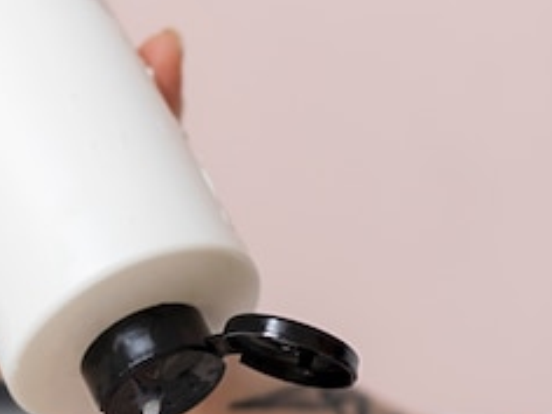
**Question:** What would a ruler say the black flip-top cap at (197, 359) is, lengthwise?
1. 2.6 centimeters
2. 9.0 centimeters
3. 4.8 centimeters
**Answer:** 2

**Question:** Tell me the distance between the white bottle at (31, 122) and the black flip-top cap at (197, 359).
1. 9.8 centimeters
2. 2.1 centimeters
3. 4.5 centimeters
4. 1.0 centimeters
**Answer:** 1

